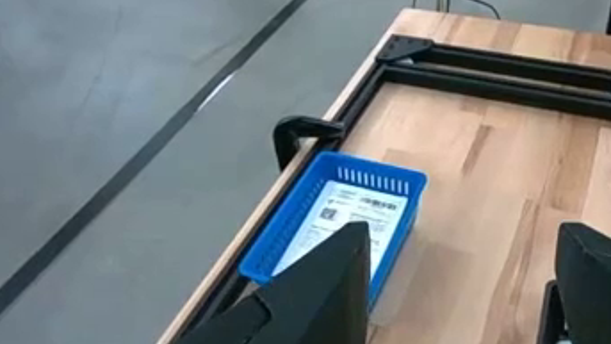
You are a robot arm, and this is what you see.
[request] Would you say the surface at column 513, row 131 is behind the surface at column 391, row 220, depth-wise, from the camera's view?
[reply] yes
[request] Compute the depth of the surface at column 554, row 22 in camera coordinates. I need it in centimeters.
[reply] 217.8 cm
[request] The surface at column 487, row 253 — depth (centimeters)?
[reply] 52.6 cm
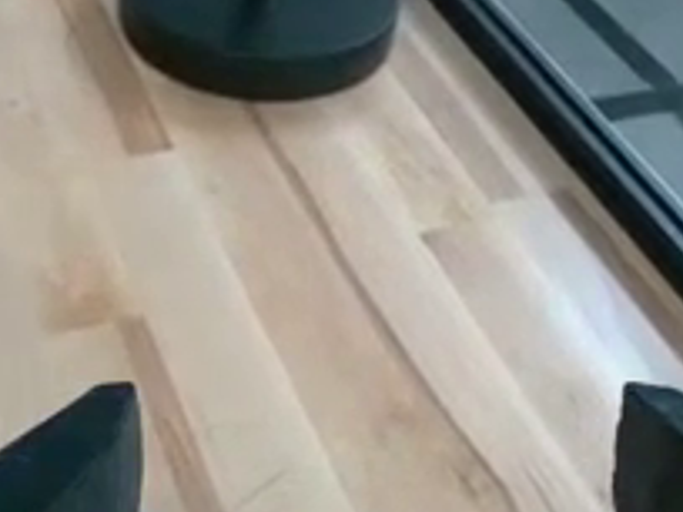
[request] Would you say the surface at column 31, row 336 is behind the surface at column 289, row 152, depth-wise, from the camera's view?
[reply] no
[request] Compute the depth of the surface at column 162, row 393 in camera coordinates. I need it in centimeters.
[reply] 42.1 cm
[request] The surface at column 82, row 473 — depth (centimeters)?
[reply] 8.4 cm
